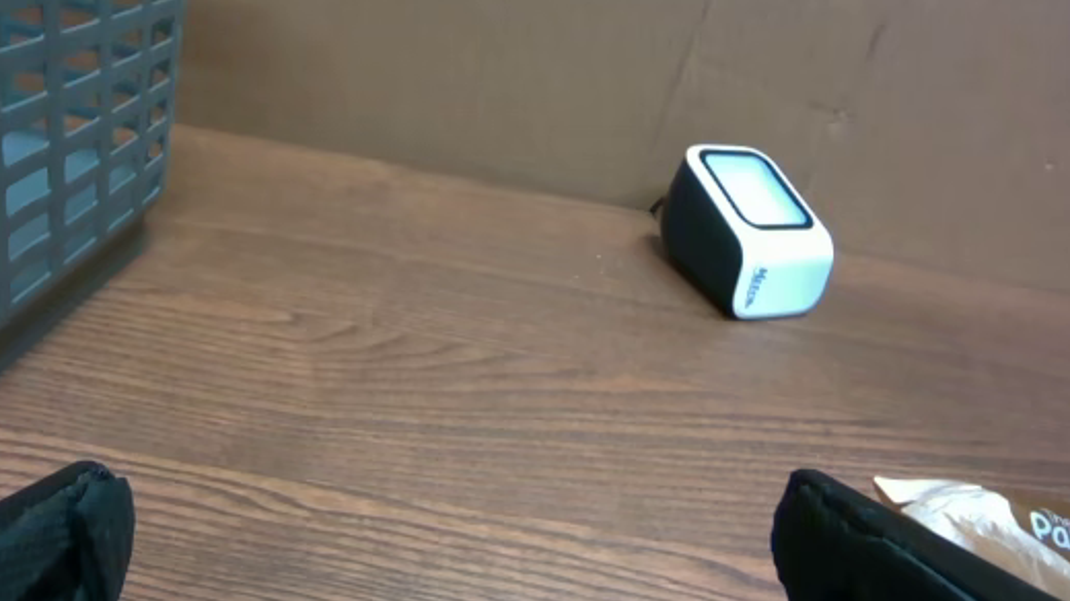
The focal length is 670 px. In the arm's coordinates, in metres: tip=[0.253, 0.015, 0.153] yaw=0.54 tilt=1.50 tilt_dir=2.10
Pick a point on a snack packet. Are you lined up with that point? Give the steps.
Snack packet: pixel (1029, 532)
Going straight down, the gripper lands: below the picture
Offset right in the picture ≈ 0.305 m
Offset up in the picture ≈ 0.140 m
Picture right, in the arm's axes = (cos(yaw), sin(yaw)) = (cos(0.54), sin(0.54)) = (0.858, 0.514)
Picture up, in the arm's axes = (-sin(yaw), cos(yaw)) = (-0.514, 0.858)
Move = offset right × picture right + offset up × picture up = 0.305 × (0.858, 0.514) + 0.140 × (-0.514, 0.858) = (0.190, 0.277) m
Goal = tip + move = (0.253, 0.015) + (0.190, 0.277) = (0.443, 0.292) m
Distance to move = √(0.190² + 0.277²) = 0.336 m
Lined up (within 0.02 m)? 0.336 ≥ 0.02, so no
